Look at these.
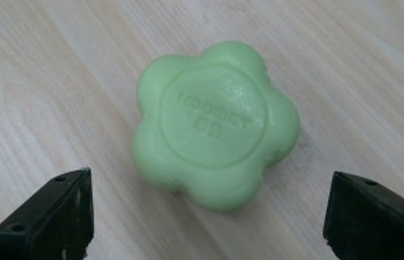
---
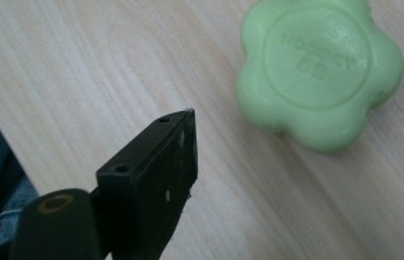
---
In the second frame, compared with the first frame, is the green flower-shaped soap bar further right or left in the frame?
right
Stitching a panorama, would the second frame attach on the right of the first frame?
no
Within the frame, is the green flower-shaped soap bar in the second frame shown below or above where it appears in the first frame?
above
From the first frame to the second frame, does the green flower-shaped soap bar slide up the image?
yes
